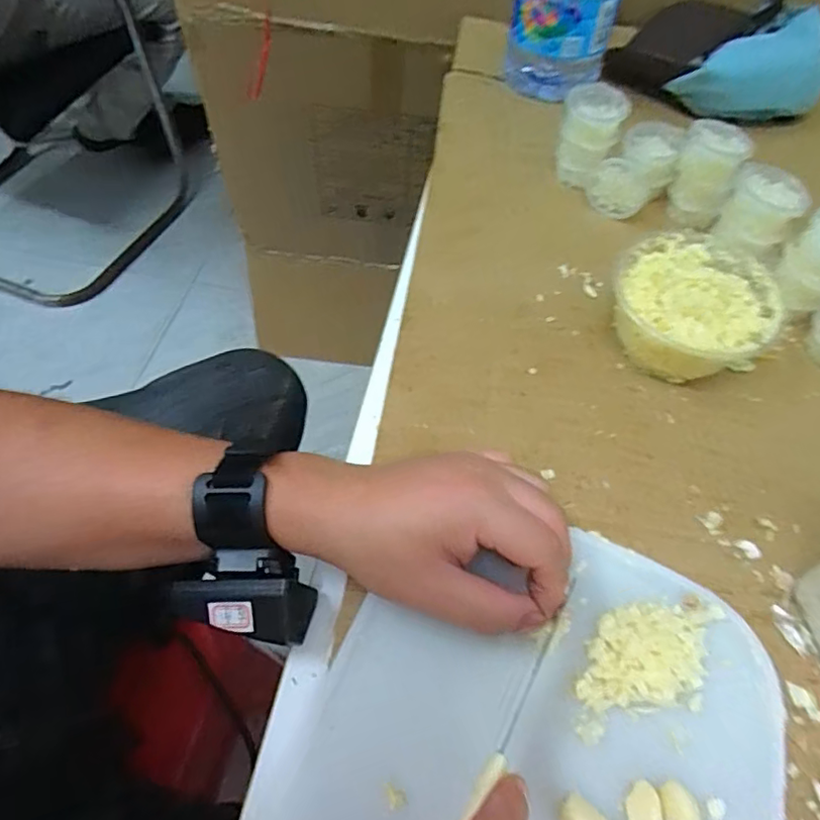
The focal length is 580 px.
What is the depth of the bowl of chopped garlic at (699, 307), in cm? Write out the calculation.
Edges: (613, 307), (784, 307)
True span ≈ 11.7 cm
Span in pixels = 784 − 613 = 171 px
Depth = focal length × true span ÷ span in pixels = 580 × 11.7 ÷ 171 = 39.7 cm
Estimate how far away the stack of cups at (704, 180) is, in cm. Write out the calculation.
Edges: (723, 122), (688, 227)
True span ≈ 9.2 cm
Span in pixels = √((723 − 688)² + (227 − 122)²) = 111 px
Depth = focal length × true span ÷ span in pixels = 580 × 9.2 ÷ 111 = 48.1 cm
